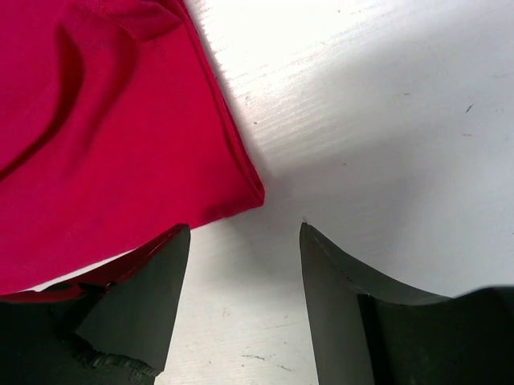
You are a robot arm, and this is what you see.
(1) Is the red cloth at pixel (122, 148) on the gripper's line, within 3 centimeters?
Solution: No.
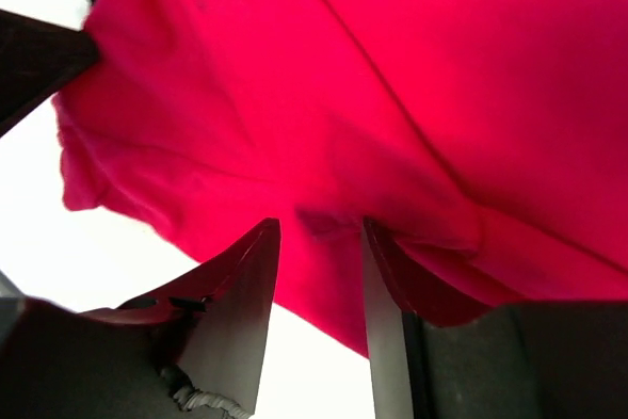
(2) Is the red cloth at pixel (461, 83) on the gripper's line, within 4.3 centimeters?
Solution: No.
